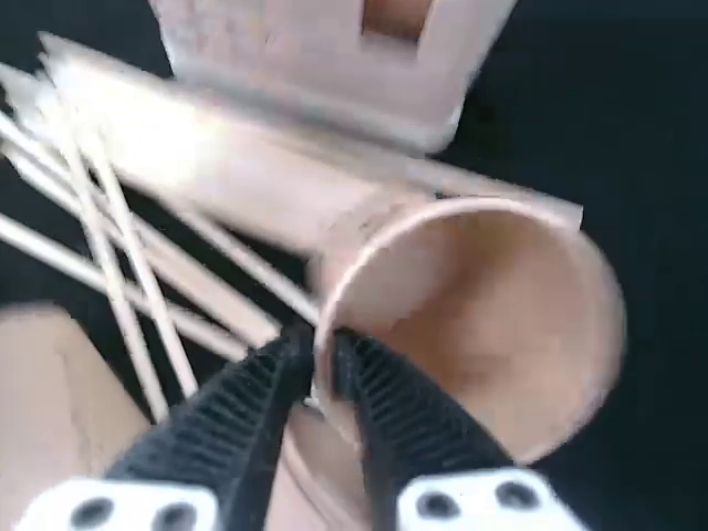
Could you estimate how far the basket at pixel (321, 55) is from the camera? About 0.204 m
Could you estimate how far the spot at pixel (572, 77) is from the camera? About 0.237 m
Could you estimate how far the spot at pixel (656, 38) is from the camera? About 0.244 m
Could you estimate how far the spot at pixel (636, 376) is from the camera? About 0.208 m
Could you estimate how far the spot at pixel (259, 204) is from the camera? About 0.211 m
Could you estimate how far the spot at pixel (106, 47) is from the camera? About 0.227 m
